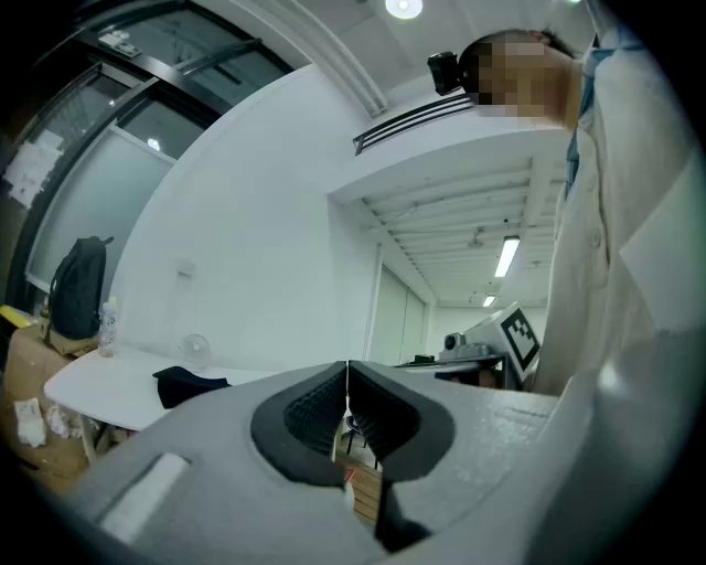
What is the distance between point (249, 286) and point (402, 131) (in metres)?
2.676

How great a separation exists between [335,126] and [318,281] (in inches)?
91.89

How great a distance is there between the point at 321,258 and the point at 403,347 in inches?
123.82

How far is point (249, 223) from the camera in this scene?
1.039 m

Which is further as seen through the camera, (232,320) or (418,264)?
(418,264)

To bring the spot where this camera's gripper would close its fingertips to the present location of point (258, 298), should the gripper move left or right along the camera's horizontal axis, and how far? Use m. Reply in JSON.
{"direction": "left", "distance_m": 0.639}

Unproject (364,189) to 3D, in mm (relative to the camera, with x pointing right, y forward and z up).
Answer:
(151, 1621, 955)

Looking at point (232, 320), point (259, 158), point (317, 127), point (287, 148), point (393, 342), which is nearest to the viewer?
point (232, 320)

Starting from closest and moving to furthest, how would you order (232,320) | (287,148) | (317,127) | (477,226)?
(232,320), (287,148), (317,127), (477,226)

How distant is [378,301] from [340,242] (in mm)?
1488

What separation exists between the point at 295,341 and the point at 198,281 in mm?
823

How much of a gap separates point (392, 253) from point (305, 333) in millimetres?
2049

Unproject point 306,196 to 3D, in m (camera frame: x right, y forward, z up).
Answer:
(-0.420, 1.467, 0.793)

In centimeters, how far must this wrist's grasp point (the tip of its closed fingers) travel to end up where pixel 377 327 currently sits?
285.0

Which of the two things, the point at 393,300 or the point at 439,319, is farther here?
the point at 439,319

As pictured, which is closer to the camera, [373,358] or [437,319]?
[373,358]

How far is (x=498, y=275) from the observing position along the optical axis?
249.2 centimetres

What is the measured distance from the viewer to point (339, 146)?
197.1 cm

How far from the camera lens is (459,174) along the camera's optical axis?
4.648ft

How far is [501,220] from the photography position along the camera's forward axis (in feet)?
5.742

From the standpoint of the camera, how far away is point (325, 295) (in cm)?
160.0

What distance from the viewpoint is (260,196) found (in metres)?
1.103

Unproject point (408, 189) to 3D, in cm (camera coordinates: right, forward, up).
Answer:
(70.8, 181.3, 110.1)

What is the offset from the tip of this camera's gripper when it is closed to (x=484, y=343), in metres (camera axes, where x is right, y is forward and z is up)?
(0.134, 0.032, -0.014)

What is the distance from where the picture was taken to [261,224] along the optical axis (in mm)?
1112

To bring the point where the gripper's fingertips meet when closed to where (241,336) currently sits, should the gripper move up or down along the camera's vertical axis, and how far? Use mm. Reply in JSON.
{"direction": "down", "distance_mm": 308}

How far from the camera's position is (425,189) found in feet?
5.734
